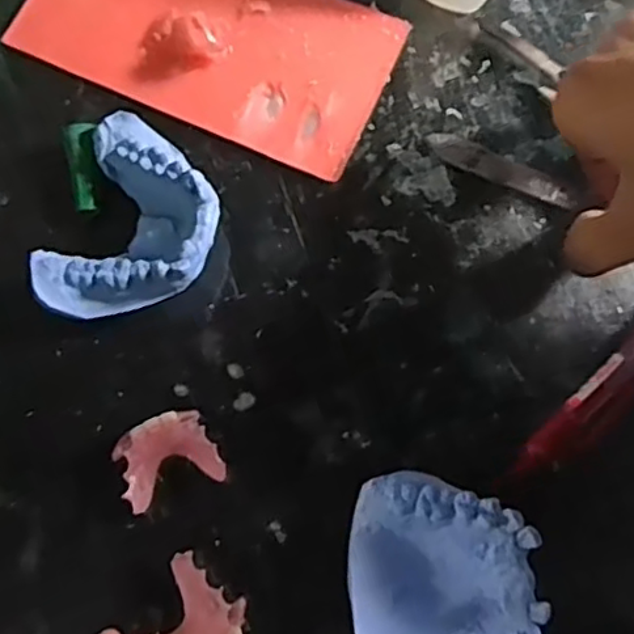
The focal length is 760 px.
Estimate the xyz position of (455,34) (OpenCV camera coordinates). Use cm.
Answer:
(5.7, -11.6, 31.4)

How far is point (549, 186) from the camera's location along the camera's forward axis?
293mm

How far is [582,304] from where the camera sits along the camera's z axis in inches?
11.30

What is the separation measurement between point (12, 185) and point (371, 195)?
139mm

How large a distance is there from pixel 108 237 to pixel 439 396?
13.5cm

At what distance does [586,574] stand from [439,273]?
0.118 metres

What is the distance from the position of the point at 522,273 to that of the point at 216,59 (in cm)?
14.6

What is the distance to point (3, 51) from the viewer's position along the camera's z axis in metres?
0.306

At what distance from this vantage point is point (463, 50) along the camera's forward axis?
0.312 meters

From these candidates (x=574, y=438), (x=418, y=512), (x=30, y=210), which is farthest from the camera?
(x=30, y=210)

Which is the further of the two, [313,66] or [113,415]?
[313,66]

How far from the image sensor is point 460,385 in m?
0.278

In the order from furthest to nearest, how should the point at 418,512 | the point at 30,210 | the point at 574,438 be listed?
the point at 30,210 > the point at 574,438 > the point at 418,512

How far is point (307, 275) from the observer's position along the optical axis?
0.287m

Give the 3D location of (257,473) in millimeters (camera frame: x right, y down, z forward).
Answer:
(-21, 56, 269)

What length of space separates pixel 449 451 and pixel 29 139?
20.1 centimetres

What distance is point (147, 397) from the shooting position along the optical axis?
0.275 meters

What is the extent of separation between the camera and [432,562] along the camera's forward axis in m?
0.250

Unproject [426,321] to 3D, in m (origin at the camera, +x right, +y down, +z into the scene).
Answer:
(0.041, 0.002, 0.284)

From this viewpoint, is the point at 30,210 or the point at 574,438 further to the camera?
the point at 30,210

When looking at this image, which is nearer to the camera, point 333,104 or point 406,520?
point 406,520

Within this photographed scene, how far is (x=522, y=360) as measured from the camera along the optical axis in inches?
11.10

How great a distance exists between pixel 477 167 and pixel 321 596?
0.169m
